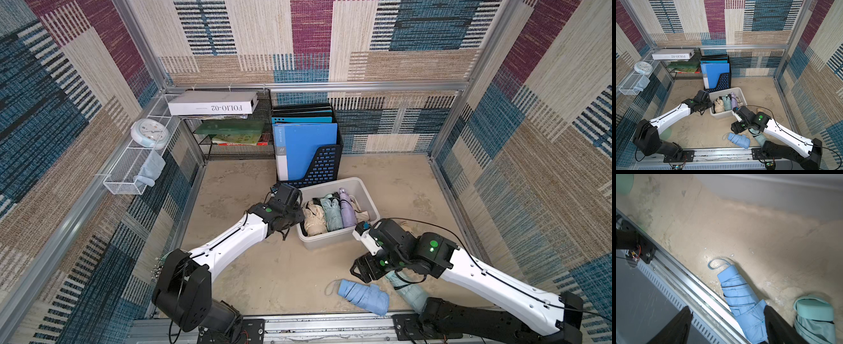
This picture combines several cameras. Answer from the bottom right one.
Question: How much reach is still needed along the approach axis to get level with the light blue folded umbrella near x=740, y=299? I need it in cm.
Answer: roughly 8.7 centimetres

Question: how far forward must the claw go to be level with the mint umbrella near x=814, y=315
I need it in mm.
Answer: roughly 50 millimetres

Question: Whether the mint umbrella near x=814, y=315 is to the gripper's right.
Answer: yes

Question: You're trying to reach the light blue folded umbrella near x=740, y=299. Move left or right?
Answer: right

